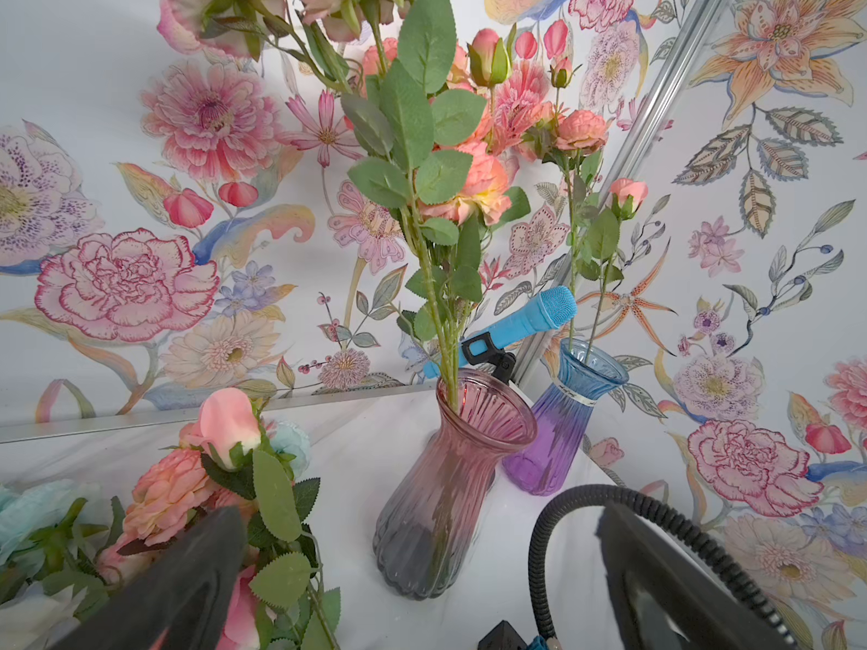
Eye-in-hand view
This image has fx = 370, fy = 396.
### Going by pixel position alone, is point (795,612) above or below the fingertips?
below

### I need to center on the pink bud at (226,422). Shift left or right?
left

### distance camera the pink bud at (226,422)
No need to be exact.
28 cm

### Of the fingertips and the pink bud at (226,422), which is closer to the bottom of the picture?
the fingertips

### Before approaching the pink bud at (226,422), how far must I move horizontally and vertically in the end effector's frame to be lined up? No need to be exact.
15 cm to the left, 10 cm down

